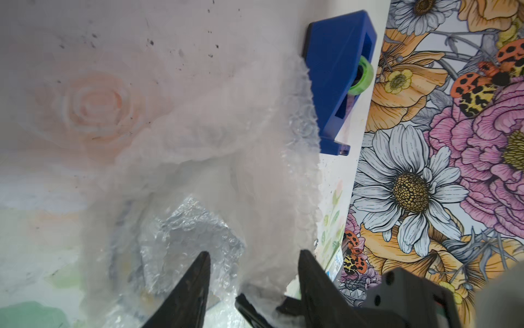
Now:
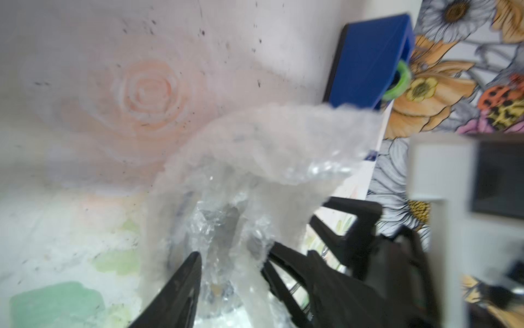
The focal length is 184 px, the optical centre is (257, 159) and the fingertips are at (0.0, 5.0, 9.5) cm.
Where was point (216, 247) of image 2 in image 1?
[182, 253]
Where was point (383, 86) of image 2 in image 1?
[347, 83]
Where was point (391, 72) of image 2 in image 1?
[353, 69]
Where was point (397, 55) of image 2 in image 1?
[358, 52]
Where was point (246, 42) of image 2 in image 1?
[202, 49]
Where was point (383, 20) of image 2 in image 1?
[342, 17]
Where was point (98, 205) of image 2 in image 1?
[51, 222]
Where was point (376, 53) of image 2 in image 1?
[339, 51]
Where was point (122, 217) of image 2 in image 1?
[80, 232]
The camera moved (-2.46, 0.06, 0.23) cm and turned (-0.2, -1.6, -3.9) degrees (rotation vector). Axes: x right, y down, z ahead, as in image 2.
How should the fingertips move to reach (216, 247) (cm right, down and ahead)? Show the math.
In image 1: (182, 253)
Lens distortion: small
Corrected for the turn = (182, 253) rotated by (0.2, 1.6, 3.9) degrees = (182, 246)
Parallax in x = 182 - 216 = -34 px
Pixels from centre = 182 - 257 = -75 px
Depth = (focal length * move right - pixels from centre * move ahead) / parallax = (184 * (-2.46) - (-75) * 0.23) / (-34) = (-452.64 - (-17.25)) / (-34) = -435.39 / (-34) = 12.8 cm
Right of the camera: about -2.9 cm
Down from the camera: about 5.8 cm
Offset = (right, down, depth) - fingertips = (-2.9, 5.8, 12.8) - (0.0, 5.0, 9.5) = (-2.9, 0.8, 3.3) cm
Between the fingers? no
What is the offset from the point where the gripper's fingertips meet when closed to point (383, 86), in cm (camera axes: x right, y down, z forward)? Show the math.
In image 1: (347, 83)
Lens distortion: small
Corrected for the turn = (347, 83) rotated by (0.2, 1.6, 3.9) degrees = (359, 88)
Parallax in x = 359 - 383 = -24 px
Pixels from centre = 359 - 257 = 102 px
Depth = (focal length * move right - pixels from centre * move ahead) / parallax = (184 * (-2.46) - 102 * 0.23) / (-24) = (-452.64 - 23.46) / (-24) = -476.1 / (-24) = 19.8 cm
Right of the camera: about 13.7 cm
Down from the camera: about -7.4 cm
Offset = (right, down, depth) - fingertips = (13.7, -7.4, 19.8) - (0.0, 5.0, 9.5) = (13.7, -12.4, 10.3) cm
Between the fingers? no
